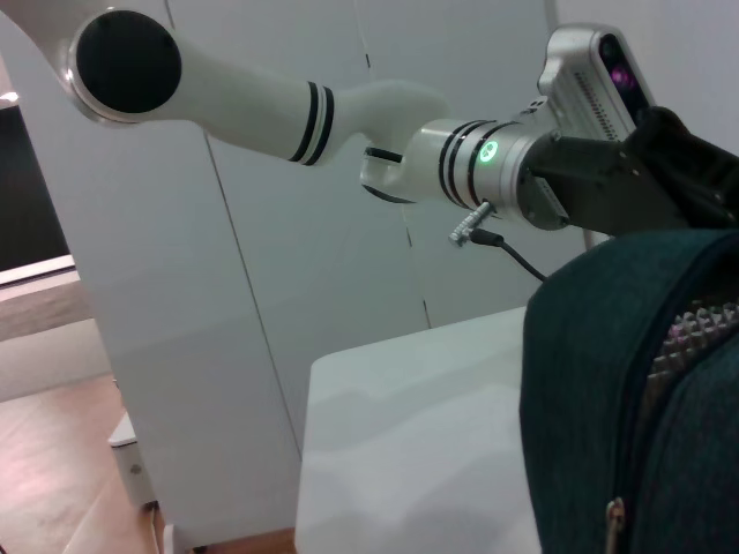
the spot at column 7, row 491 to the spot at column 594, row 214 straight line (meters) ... 2.72
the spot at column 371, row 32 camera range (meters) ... 1.42
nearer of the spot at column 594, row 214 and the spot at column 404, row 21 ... spot at column 594, row 214
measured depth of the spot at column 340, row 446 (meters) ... 0.54
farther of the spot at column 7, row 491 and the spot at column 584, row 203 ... spot at column 7, row 491
